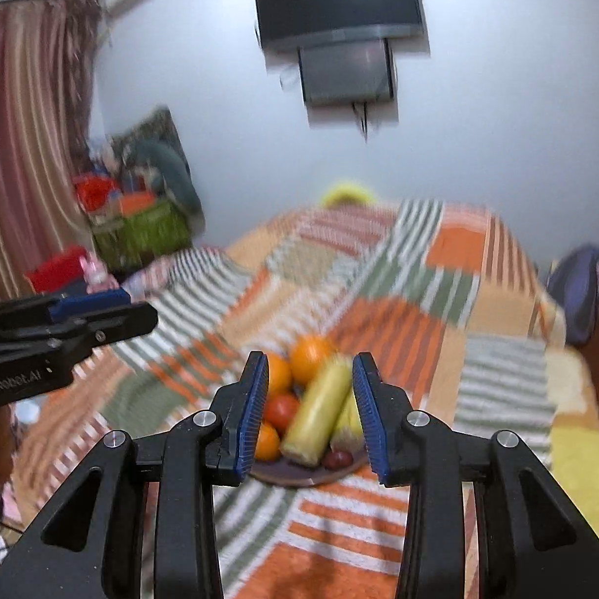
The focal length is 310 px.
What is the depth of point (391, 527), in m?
0.190
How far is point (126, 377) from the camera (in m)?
0.395
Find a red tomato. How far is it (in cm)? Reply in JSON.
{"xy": [282, 407], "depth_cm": 28.6}
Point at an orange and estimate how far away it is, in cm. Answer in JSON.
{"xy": [312, 349], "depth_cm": 33.2}
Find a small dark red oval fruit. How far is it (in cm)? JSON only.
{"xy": [334, 460], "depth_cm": 24.2}
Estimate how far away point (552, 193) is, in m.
1.018
